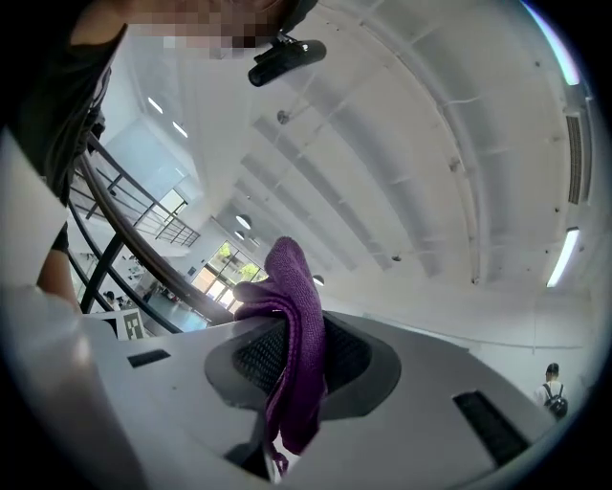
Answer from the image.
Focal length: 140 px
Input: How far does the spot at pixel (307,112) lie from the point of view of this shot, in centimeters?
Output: 214.5 centimeters
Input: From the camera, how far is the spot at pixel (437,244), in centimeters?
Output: 263.5 centimeters
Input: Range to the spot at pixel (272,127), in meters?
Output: 2.860 meters
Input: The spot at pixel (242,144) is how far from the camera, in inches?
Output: 135.8 inches
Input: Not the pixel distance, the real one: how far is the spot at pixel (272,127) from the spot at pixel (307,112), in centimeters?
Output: 113.8 centimeters
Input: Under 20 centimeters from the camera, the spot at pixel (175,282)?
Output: no
